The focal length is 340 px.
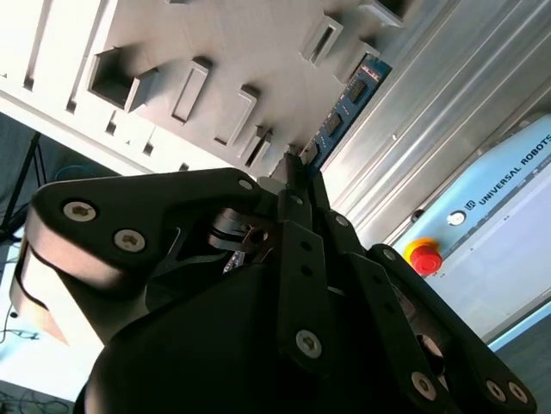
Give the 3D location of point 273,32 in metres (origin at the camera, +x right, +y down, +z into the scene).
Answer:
(-0.001, -0.142, 0.280)

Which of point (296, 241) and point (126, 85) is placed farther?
point (126, 85)

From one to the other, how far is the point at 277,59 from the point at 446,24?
0.142 m

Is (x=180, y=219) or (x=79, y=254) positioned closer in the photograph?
(x=79, y=254)

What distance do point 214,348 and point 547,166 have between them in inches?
14.20

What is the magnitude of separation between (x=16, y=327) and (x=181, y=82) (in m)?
1.808

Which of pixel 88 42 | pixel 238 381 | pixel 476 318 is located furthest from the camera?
pixel 476 318

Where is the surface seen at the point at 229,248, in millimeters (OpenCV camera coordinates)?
(-15, 15, 114)

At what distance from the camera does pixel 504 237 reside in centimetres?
34.9

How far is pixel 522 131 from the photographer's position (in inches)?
11.53

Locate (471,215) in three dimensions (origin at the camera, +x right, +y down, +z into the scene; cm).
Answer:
(19.1, 1.0, 32.8)

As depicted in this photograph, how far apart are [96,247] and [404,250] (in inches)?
12.90

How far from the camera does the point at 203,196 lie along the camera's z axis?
10.2 cm

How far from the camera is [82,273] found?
71 millimetres

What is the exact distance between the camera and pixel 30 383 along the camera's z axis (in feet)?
5.740

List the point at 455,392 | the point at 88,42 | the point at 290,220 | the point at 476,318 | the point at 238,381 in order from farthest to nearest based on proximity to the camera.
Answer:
the point at 476,318 → the point at 88,42 → the point at 290,220 → the point at 455,392 → the point at 238,381

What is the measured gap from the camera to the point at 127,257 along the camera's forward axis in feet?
0.235

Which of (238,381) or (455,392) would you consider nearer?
(238,381)

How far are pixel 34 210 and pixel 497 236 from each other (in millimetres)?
395

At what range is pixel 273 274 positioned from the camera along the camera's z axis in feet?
0.285

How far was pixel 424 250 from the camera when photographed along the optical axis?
33.4 cm

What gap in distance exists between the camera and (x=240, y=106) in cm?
30.4
